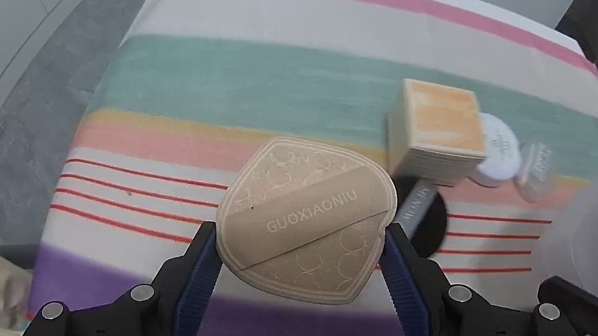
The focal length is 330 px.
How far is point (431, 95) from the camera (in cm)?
18.4
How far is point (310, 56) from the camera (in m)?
0.25
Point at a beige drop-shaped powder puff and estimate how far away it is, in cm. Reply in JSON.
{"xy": [307, 218], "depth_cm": 11.5}
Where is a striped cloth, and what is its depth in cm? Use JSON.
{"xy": [248, 65], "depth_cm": 24.4}
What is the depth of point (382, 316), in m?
0.16
